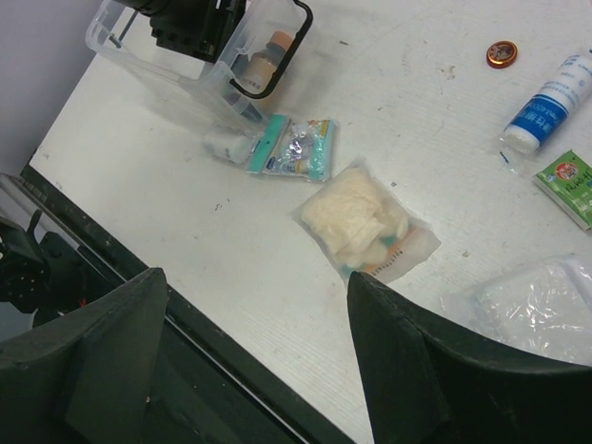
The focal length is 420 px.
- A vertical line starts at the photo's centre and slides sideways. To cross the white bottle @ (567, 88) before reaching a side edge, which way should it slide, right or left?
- Right
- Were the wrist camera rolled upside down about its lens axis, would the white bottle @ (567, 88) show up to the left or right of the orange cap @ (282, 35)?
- Left
